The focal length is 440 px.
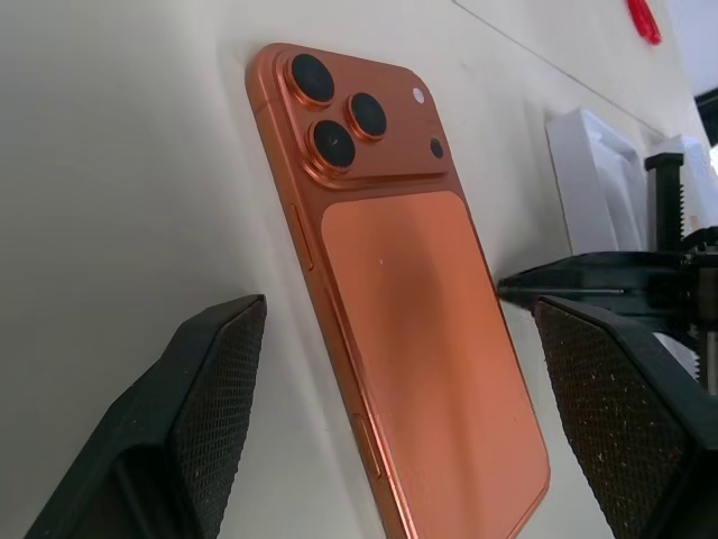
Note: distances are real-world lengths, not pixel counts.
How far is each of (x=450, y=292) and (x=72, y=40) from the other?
120 mm

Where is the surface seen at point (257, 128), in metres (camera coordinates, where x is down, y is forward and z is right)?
(-0.040, 0.121, -0.028)

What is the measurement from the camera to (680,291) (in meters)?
0.17

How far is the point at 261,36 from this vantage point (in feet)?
0.42

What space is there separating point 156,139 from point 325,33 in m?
0.08

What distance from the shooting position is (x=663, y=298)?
0.573 feet

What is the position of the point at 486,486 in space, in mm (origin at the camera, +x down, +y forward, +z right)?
(67, 137, 40)

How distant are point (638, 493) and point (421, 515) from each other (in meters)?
0.07

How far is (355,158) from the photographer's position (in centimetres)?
12.8

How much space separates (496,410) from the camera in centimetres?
15.0

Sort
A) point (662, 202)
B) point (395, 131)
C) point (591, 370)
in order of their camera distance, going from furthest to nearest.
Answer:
point (662, 202) > point (395, 131) > point (591, 370)

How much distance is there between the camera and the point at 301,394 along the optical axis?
0.11m

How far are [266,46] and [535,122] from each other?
0.19 metres

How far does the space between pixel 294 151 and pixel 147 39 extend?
43 millimetres

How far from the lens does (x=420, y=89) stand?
0.533 feet

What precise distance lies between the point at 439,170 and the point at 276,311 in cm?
8.3

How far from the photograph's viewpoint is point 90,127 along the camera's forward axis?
0.299 ft

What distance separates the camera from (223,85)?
116 millimetres

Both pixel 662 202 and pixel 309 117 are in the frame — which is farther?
pixel 662 202

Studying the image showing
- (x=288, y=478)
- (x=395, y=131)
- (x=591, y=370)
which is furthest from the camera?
(x=395, y=131)

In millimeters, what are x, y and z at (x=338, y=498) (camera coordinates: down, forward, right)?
(57, 111, -5)

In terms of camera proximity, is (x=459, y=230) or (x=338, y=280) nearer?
(x=338, y=280)

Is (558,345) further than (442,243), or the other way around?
(442,243)
